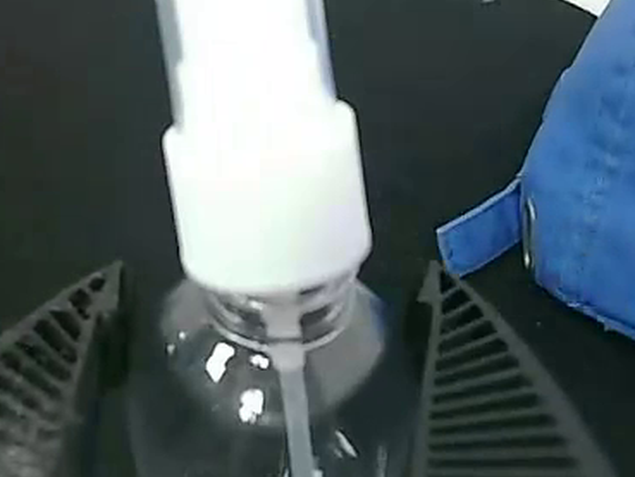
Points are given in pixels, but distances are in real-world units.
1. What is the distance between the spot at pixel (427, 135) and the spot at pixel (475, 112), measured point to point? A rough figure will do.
Around 24 millimetres.
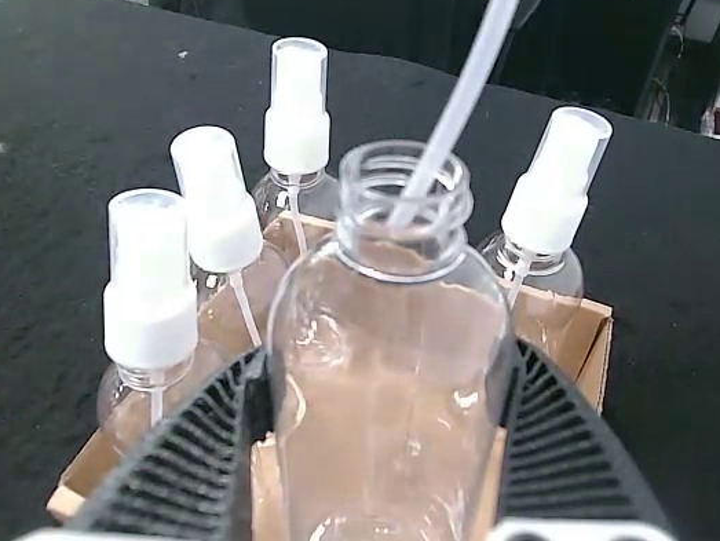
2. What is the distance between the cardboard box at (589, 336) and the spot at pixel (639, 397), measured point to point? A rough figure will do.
Around 52 millimetres.
